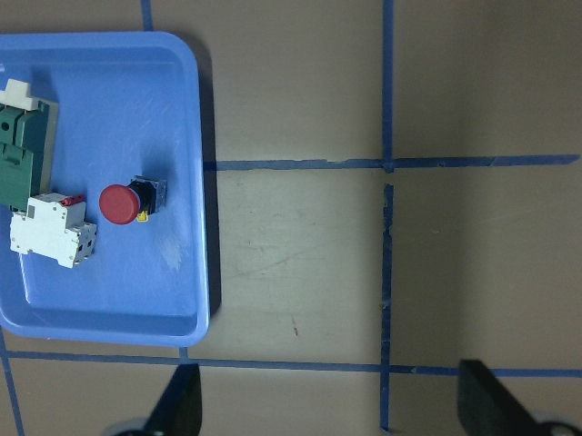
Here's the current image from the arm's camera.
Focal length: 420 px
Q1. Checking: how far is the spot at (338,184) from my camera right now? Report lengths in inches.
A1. 17.5 inches

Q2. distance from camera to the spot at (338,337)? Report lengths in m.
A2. 0.486 metres

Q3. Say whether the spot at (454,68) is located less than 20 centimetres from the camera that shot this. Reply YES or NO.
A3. NO

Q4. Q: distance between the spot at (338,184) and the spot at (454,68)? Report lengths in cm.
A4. 15.8 centimetres

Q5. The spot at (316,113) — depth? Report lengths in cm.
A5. 42.8 centimetres

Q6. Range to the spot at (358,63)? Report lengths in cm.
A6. 41.3 centimetres

